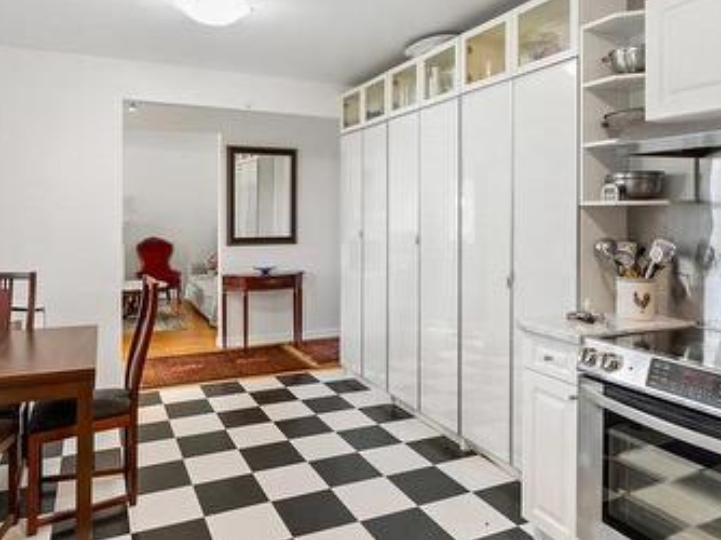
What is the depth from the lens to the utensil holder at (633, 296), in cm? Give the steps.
Opposite edges: (635, 277), (635, 322)
Actual size across the line of sight ~ 17.8 cm
Size in pixels = 322 - 277 = 45 px
Focal length ~ 520 px
Distance from the camera = focal length * actual size / size in pixels = 520 * 17.8 / 45 = 205.7 cm
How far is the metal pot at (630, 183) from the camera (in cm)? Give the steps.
Opposite edges: (603, 186), (664, 185)
Actual size across the line of sight ~ 24.4 cm
Size in pixels = sqrt((664 - 603)**2 + (186 - 185)**2) = 61 px
Distance from the camera = focal length * actual size / size in pixels = 520 * 24.4 / 61 = 208.0 cm
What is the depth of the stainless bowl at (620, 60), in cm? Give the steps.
Opposite edges: (601, 58), (645, 58)
Actual size across the line of sight ~ 17.3 cm
Size in pixels = 645 - 601 = 44 px
Distance from the camera = focal length * actual size / size in pixels = 520 * 17.3 / 44 = 204.5 cm
